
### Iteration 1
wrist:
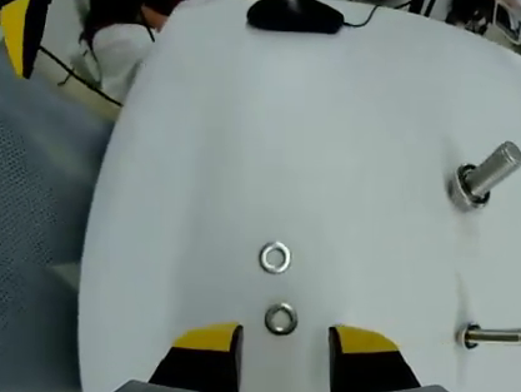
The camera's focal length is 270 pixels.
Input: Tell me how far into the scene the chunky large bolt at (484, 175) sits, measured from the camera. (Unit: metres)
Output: roughly 0.130 metres

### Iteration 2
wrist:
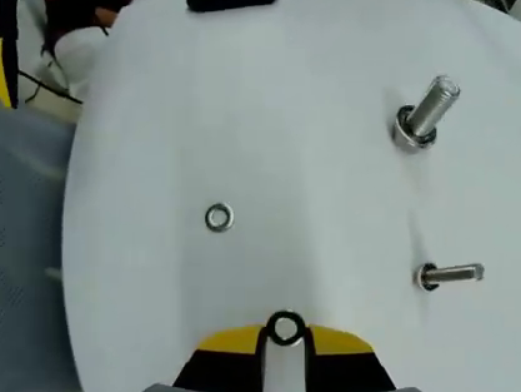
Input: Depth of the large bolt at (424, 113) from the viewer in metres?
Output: roughly 0.143 metres
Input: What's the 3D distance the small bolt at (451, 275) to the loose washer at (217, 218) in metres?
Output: roughly 0.148 metres
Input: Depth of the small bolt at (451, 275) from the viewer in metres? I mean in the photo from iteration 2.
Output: roughly 0.114 metres
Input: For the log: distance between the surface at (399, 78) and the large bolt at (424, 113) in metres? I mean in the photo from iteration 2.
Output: roughly 0.084 metres

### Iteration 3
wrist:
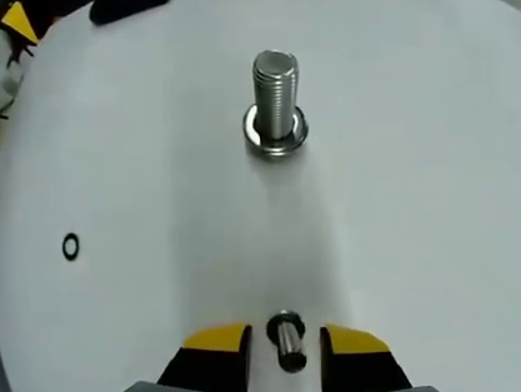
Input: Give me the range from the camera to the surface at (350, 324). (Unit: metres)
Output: roughly 0.129 metres
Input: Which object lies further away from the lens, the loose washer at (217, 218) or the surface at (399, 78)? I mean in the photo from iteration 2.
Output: the surface at (399, 78)
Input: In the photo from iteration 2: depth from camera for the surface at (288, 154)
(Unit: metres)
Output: roughly 0.184 metres
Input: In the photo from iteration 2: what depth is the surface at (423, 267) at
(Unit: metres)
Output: roughly 0.145 metres
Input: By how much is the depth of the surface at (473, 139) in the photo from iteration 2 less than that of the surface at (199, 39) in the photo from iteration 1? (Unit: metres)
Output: 0.080 metres
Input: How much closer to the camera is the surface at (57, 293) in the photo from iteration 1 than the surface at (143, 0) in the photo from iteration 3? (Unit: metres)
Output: 0.056 metres
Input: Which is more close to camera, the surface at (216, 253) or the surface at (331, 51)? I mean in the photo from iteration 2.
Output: the surface at (216, 253)
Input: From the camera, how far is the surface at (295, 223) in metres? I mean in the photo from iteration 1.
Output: roughly 0.164 metres
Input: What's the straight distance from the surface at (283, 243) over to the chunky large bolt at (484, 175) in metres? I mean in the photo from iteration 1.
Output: roughly 0.145 metres
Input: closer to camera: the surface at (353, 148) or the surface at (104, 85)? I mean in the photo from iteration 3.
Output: the surface at (353, 148)
